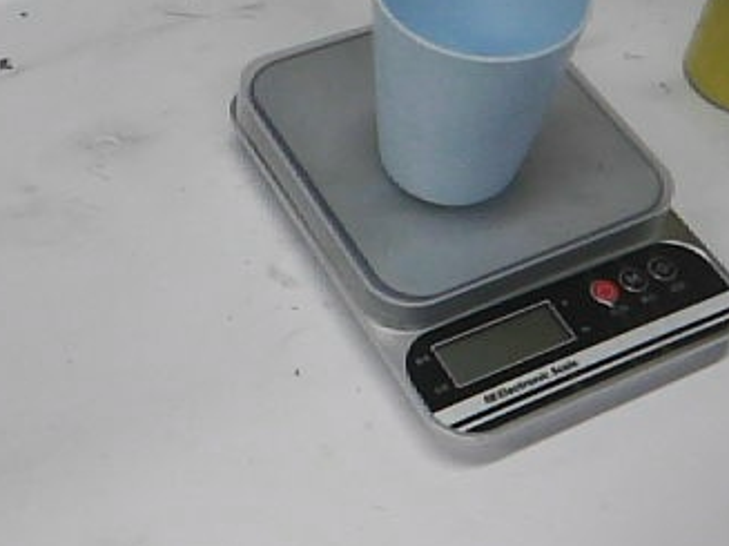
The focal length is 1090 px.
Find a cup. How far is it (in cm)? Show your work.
Location: (480, 14)
Edge pixels: (375, 70), (565, 70)
Size in the image = 565 − 375 = 190 px
Actual size ≈ 6.6 cm
Distance from the camera = focal length × actual size ÷ size in the image = 1090 × 6.6 ÷ 190 = 37.9 cm
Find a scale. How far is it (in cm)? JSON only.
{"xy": [529, 308], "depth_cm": 42.6}
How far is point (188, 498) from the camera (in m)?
0.40
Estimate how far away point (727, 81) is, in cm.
51.9
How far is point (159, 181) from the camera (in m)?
0.48
